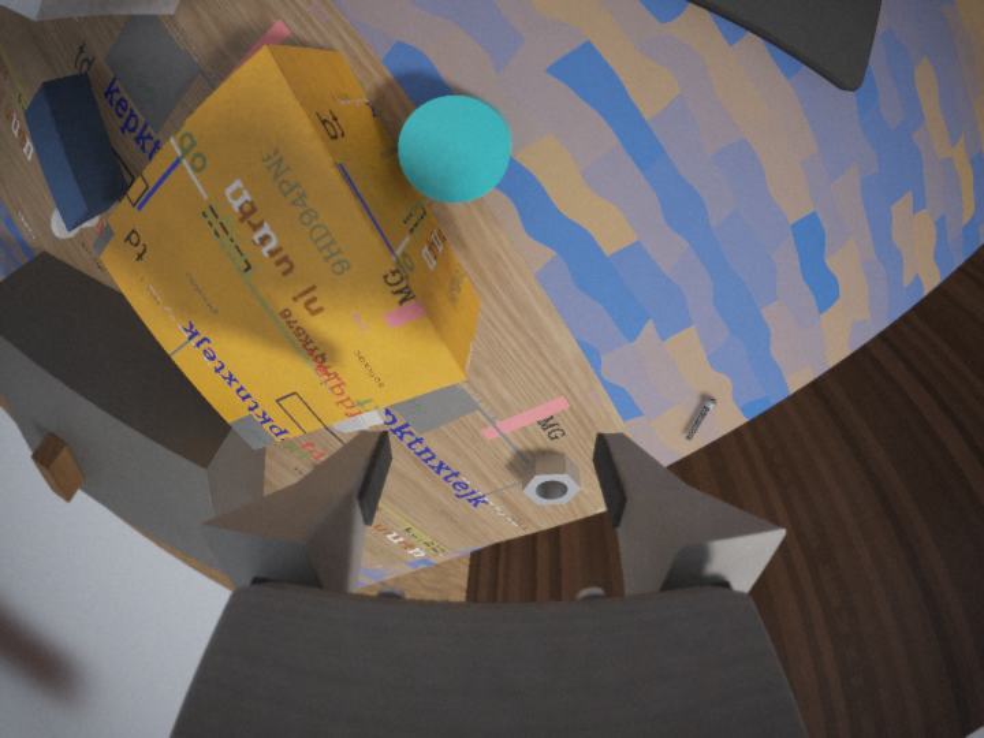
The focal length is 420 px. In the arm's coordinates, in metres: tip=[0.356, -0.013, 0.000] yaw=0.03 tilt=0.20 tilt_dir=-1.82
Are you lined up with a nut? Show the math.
Nut: pixel (551, 470)
Going straight down, the gripper lands at: (503, 307)
Error right in the image ≈ 0.032 m
Error up in the image ≈ -0.101 m
Image right, in the arm's axes = (cos(yaw), sin(yaw)) = (cos(0.03), sin(0.03)) = (1.000, 0.030)
Image up, in the arm's axes = (-sin(yaw), cos(yaw)) = (-0.030, 1.000)
Move = error right * image right + error up * image up = 0.032 * (1.000, 0.030) + (-0.101) * (-0.030, 1.000) = (0.035, -0.100) m
Goal = tip + move = (0.356, -0.013) + (0.035, -0.100) = (0.391, -0.113) m
Distance to move = sqrt(0.035^2 + (-0.100)^2) = 0.106 m
Lined up (within 0.02 m)? 0.106 >= 0.02, so no
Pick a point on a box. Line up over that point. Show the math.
Box: pixel (291, 254)
Going straight down, the gripper lands at: (503, 307)
Error right in the image ≈ -0.066 m
Error up in the image ≈ 0.051 m
Image right, in the arm's axes = (cos(yaw), sin(yaw)) = (cos(0.03), sin(0.03)) = (1.000, 0.030)
Image up, in the arm's axes = (-sin(yaw), cos(yaw)) = (-0.030, 1.000)
Move = error right * image right + error up * image up = -0.066 * (1.000, 0.030) + 0.051 * (-0.030, 1.000) = (-0.068, 0.049) m
Goal = tip + move = (0.356, -0.013) + (-0.068, 0.049) = (0.288, 0.036) m
Distance to move = sqrt((-0.068)^2 + 0.049^2) = 0.084 m
Lined up before moving (within 0.02 m)? 0.084 >= 0.02, so no
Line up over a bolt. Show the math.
Bolt: pixel (701, 416)
Going straight down, the gripper lands at: (503, 307)
Error right in the image ≈ 0.119 m
Error up in the image ≈ -0.062 m
Image right, in the arm's axes = (cos(yaw), sin(yaw)) = (cos(0.03), sin(0.03)) = (1.000, 0.030)
Image up, in the arm's axes = (-sin(yaw), cos(yaw)) = (-0.030, 1.000)
Move = error right * image right + error up * image up = 0.119 * (1.000, 0.030) + (-0.062) * (-0.030, 1.000) = (0.121, -0.058) m
Goal = tip + move = (0.356, -0.013) + (0.121, -0.058) = (0.477, -0.071) m
Distance to move = sqrt(0.121^2 + (-0.058)^2) = 0.134 m
Lined up before moving (within 0.02 m)? 0.134 >= 0.02, so no
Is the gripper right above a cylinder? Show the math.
Cylinder: pixel (455, 148)
Going straight down, the gripper lands at: (503, 307)
Error right in the image ≈ -0.017 m
Error up in the image ≈ 0.078 m
Image right, in the arm's axes = (cos(yaw), sin(yaw)) = (cos(0.03), sin(0.03)) = (1.000, 0.030)
Image up, in the arm's axes = (-sin(yaw), cos(yaw)) = (-0.030, 1.000)
Move = error right * image right + error up * image up = -0.017 * (1.000, 0.030) + 0.078 * (-0.030, 1.000) = (-0.019, 0.077) m
Goal = tip + move = (0.356, -0.013) + (-0.019, 0.077) = (0.337, 0.064) m
Distance to move = sqrt((-0.019)^2 + 0.077^2) = 0.079 m
Lined up (within 0.02 m)? 0.079 >= 0.02, so no
